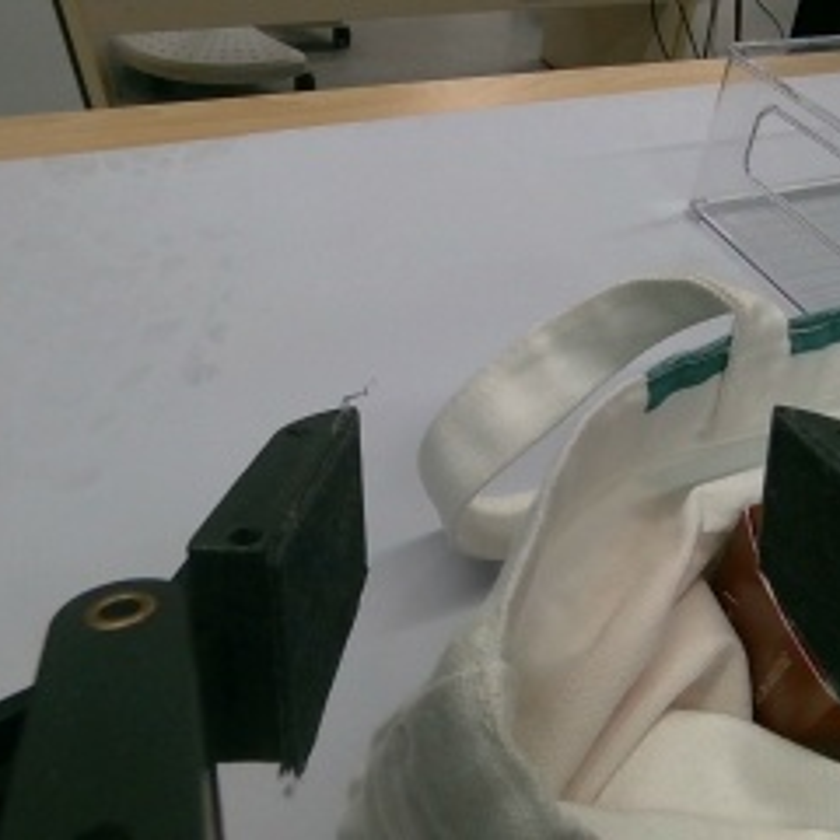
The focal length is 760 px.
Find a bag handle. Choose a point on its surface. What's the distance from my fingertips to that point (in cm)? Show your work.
Where the fingertips would meet: at (551, 470), depth: about 11.4 cm
Bag handle: at (533, 383), depth: about 17.6 cm
Forward = object depth - fingertip depth = 17.6 - 11.4 = 6.2 cm
Right of the fingertips: about 0.1 cm
Down from the fingertips: about -1.6 cm
Total distance = sqrt(forward^2 + right^2 + down^2) = sqrt(6.2^2 + 0.1^2 + (-1.6)^2) = 6.4 cm
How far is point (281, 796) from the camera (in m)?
0.17
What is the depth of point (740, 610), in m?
0.17
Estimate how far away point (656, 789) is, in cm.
15.1
